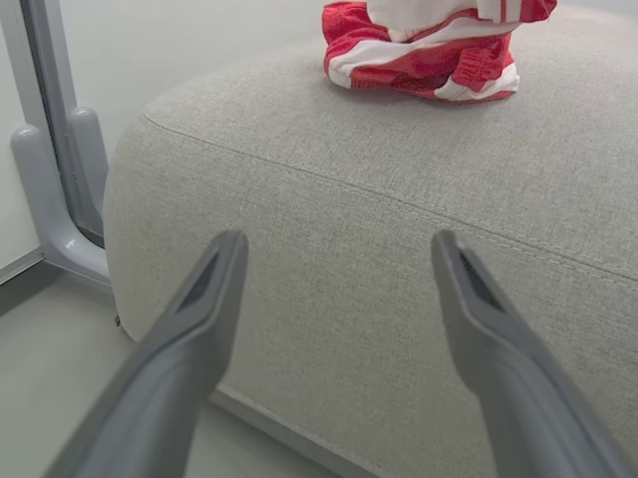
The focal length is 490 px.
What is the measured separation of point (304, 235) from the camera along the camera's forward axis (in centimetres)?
32.1

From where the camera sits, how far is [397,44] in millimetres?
329

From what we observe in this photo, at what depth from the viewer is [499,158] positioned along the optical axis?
30.5cm

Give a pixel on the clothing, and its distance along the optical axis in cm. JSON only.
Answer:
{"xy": [421, 60], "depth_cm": 33.3}

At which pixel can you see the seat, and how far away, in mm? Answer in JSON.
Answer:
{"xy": [515, 194], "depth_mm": 283}

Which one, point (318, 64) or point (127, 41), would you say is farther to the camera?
point (127, 41)

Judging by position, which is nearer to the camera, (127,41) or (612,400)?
(612,400)

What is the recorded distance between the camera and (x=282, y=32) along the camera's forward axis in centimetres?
98.5

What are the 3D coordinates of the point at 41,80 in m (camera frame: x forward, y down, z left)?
(0.607, -0.196, 0.341)

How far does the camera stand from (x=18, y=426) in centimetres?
54.6

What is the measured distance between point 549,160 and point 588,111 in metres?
0.091

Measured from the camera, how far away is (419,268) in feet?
0.943

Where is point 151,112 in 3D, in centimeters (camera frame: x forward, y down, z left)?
(41.0, -10.6, 13.9)

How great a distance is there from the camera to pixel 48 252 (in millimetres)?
678

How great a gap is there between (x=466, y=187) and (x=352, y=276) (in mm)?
90

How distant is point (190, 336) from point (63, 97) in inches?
25.72

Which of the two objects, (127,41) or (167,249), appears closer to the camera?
(167,249)

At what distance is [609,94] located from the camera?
15.21 inches

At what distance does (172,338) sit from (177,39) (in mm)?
771
